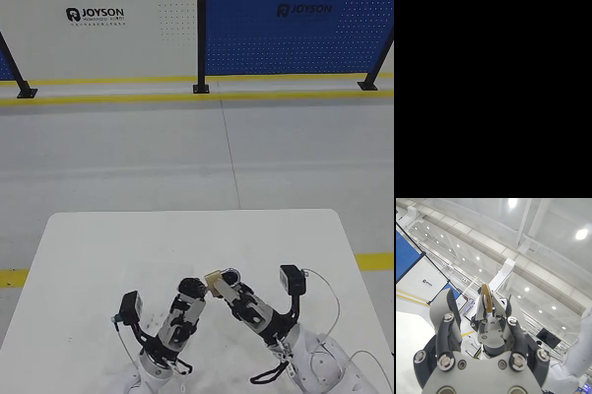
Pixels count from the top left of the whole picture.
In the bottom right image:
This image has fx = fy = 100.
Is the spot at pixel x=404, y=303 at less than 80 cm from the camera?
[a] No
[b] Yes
[a] No
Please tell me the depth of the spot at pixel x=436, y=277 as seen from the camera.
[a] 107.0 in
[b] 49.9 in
[a] 107.0 in
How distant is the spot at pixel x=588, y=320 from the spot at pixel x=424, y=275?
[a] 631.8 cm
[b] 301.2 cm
[b] 301.2 cm
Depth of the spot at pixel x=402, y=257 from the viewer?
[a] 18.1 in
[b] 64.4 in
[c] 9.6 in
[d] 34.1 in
[b] 64.4 in
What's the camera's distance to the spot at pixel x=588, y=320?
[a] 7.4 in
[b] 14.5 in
[b] 14.5 in
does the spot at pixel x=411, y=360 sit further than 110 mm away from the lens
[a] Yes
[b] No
[a] Yes
